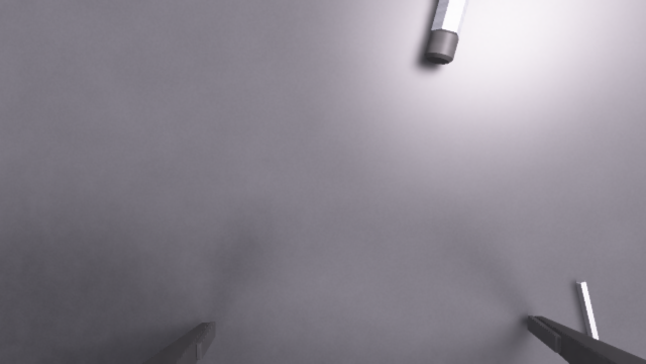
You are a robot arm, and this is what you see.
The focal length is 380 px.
> What's the depth of the point at x=640, y=331 in this frame? A rough figure will do.
13 cm
> How far is it from the point at x=477, y=262 over to the point at x=213, y=106? A rough figure will do.
11 cm
> How much distance separates the camera from the point at x=213, y=106? A rough figure will do.
13 cm
> What distance is the point at x=477, y=262 from the camera at? A rough figure will do.
13 cm
> Please tell me the depth of the point at x=562, y=202 as seen from the camera. A rough figure will do.
13 cm
> Compute the depth of the point at x=572, y=54 in camera coordinates. A rough figure will do.
13 cm
> camera to the point at x=138, y=266 distance pls
A rough figure will do.
13 cm
> how about the point at x=44, y=250, is it farther than 30 cm from the camera
Yes or no?
no
